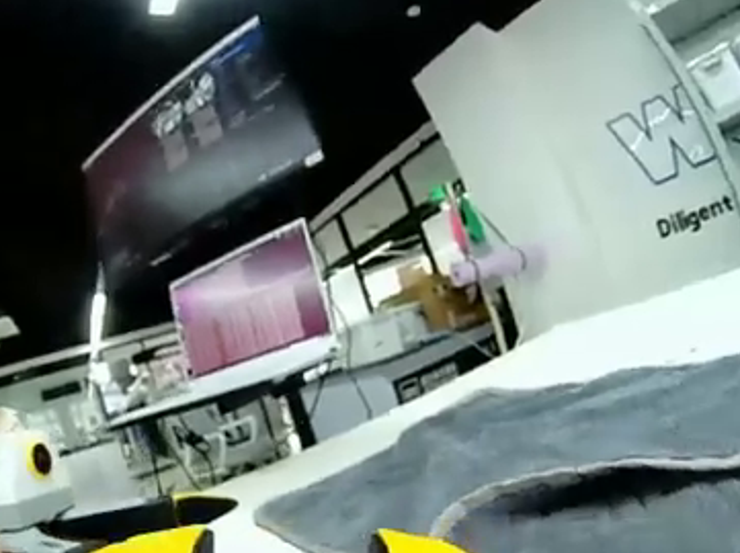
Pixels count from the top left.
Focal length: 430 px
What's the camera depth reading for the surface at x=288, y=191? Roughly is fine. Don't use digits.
seventy-six centimetres
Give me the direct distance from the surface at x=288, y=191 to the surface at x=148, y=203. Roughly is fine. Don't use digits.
thirty-two centimetres
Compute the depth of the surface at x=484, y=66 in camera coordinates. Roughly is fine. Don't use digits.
two hundred seventy-one centimetres
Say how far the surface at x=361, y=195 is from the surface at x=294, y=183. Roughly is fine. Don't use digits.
three hundred ninety-eight centimetres
